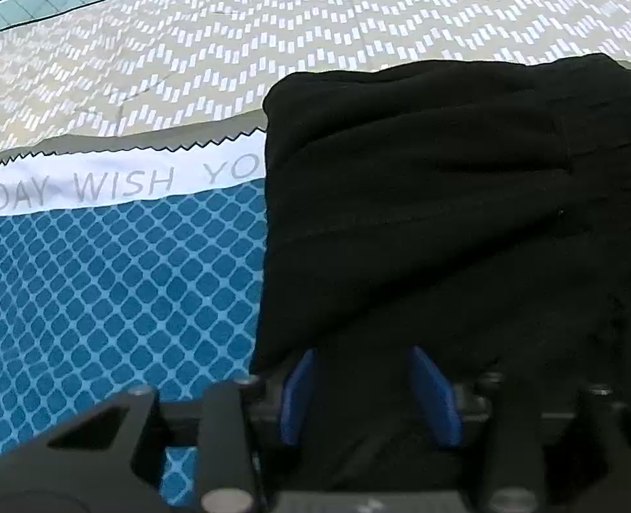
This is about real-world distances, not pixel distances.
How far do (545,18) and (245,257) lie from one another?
0.884 ft

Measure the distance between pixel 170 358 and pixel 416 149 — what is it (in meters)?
0.131

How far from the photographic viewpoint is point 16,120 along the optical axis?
320 millimetres

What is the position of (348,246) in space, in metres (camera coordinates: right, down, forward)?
(0.011, -0.003, 0.159)

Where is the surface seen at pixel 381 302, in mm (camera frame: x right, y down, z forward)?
(21, 15, 153)

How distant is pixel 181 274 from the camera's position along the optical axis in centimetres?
21.9

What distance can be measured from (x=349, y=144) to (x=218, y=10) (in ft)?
0.879

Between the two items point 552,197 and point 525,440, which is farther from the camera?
point 552,197

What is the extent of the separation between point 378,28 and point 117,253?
0.233 meters

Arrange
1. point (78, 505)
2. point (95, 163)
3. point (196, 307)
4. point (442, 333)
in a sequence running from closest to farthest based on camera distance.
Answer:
point (78, 505)
point (442, 333)
point (196, 307)
point (95, 163)

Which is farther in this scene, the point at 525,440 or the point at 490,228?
the point at 490,228

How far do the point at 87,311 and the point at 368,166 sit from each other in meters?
0.149

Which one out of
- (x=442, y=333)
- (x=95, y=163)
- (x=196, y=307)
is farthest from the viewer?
(x=95, y=163)

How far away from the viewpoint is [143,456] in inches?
2.95

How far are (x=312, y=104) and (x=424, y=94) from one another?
48mm

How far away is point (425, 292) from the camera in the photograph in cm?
15.3

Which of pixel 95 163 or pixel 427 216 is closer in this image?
pixel 427 216

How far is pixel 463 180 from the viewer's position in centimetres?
16.7

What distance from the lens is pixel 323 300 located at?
154mm

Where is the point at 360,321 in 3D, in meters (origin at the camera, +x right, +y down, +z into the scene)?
(0.014, 0.021, 0.152)

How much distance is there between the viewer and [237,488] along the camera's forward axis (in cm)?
6.4

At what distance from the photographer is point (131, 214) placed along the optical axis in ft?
0.816

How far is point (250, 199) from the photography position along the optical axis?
0.784 ft
